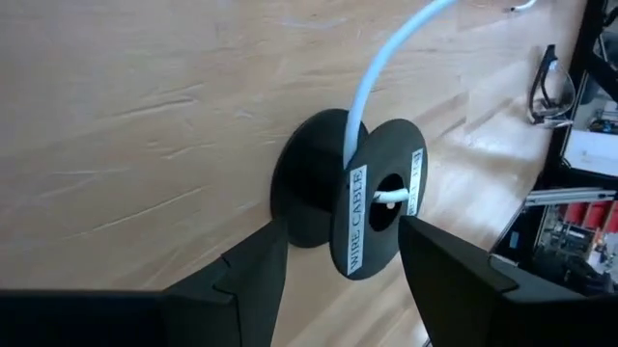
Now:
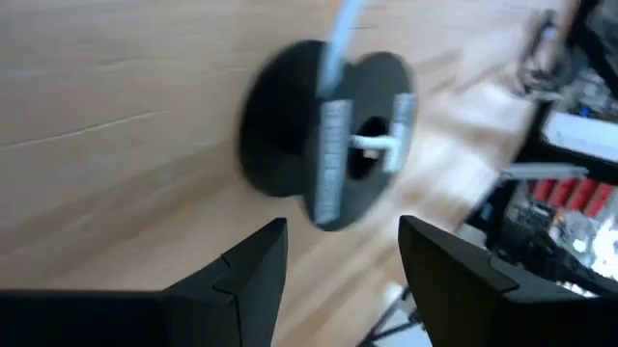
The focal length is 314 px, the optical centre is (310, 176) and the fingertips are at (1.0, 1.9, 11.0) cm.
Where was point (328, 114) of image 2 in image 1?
[353, 179]
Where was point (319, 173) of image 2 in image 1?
[347, 230]
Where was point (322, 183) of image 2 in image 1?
[350, 238]
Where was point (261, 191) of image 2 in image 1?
[294, 243]
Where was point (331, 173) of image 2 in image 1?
[357, 229]
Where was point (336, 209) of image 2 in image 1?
[361, 259]
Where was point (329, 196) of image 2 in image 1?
[357, 248]
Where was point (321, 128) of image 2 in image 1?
[348, 191]
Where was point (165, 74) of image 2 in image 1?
[212, 155]
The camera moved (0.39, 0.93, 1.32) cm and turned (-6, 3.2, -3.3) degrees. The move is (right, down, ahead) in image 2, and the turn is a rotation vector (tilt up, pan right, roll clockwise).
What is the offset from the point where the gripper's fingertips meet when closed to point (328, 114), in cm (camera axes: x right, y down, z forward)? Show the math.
In image 1: (353, 179)
Lens distortion: small
With the camera's turn undone = (353, 179) rotated by (6, -3.2, 3.3) degrees = (336, 148)
Disparity in y = 148 - 114 = 34 px
Pixels from centre = 148 - 176 = -28 px
Depth = (focal length · move down - pixels from centre · move ahead) / disparity = (314 · 0.93 - (-28) · 1.32) / 34 = (292.02 - (-36.96)) / 34 = 328.98 / 34 = 9.7 cm
Right of the camera = (x - centre x) · depth / focal length = (328 - 310) · 9.7 / 314 = 0.6 cm
Down from the camera = (y - centre y) · depth / focal length = (114 - 176) · 9.7 / 314 = -1.9 cm
Offset = (right, down, depth) - fingertips = (0.6, -1.9, 9.7) - (1.0, 1.9, 11.0) = (-0.4, -3.8, -1.3) cm
Would the fingertips close on that exact spot? no
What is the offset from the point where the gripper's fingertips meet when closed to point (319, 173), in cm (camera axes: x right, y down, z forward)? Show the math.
In image 1: (347, 230)
Lens distortion: small
With the camera's turn undone = (347, 230) rotated by (6, -3.2, 3.3) degrees = (327, 198)
Disparity in y = 198 - 173 = 25 px
Pixels from centre = 198 - 176 = 22 px
Depth = (focal length · move down - pixels from centre · move ahead) / disparity = (314 · 0.93 - 22 · 1.32) / 25 = (292.02 - 29.04) / 25 = 262.98 / 25 = 10.5 cm
Right of the camera = (x - centre x) · depth / focal length = (319 - 310) · 10.5 / 314 = 0.3 cm
Down from the camera = (y - centre y) · depth / focal length = (173 - 176) · 10.5 / 314 = -0.1 cm
Offset = (right, down, depth) - fingertips = (0.3, -0.1, 10.5) - (1.0, 1.9, 11.0) = (-0.7, -2.0, -0.5) cm
Would the fingertips close on that exact spot? no
